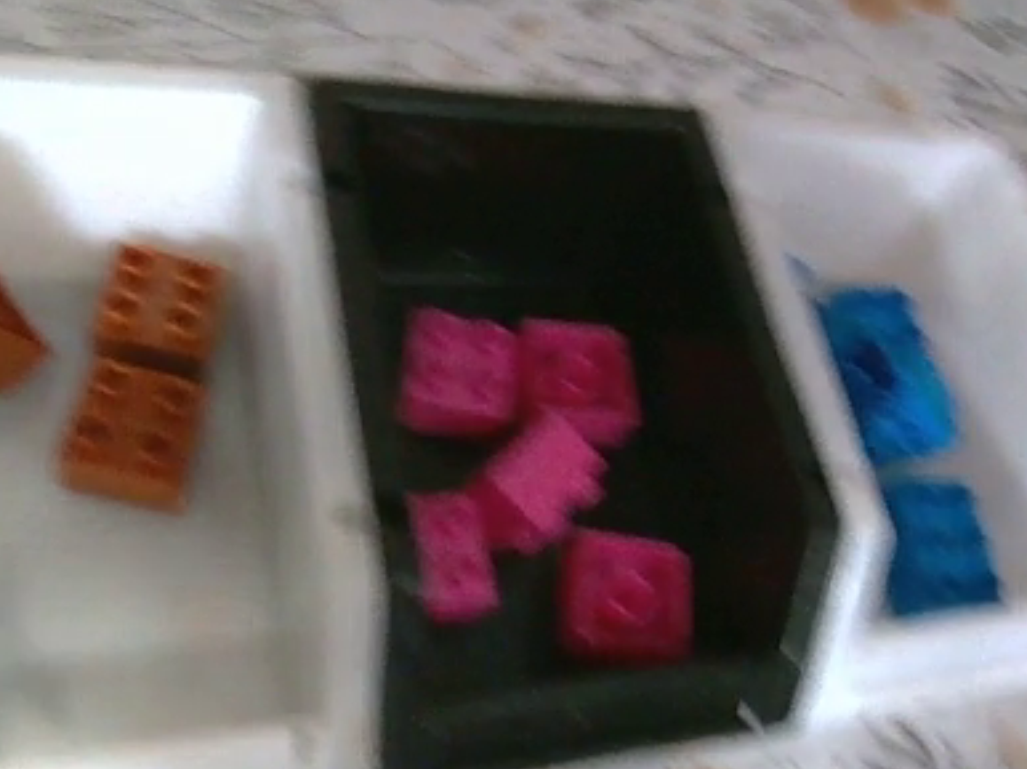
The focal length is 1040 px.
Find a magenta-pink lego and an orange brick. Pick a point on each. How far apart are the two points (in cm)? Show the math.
Magenta-pink lego: at (458, 392), depth ≈ 30.9 cm
Orange brick: at (158, 320), depth ≈ 28.6 cm
Gap across the image ≈ 8.3 cm
Depth gap = 30.9 - 28.6 = 2.3 cm
Total distance = √(gap across the image² + depth gap²) = √(8.3² + 2.3²) = 8.6 cm
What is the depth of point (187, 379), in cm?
28.8
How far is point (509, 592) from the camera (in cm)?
30.7
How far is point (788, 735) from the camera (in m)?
0.325
